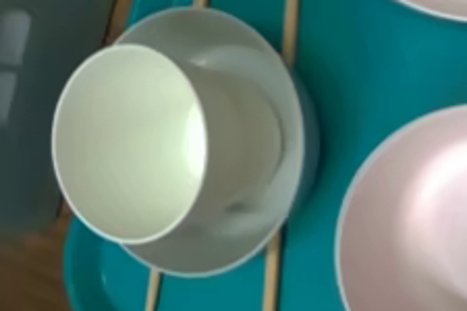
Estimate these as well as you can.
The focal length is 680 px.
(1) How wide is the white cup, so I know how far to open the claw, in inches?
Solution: approximately 3.5 in
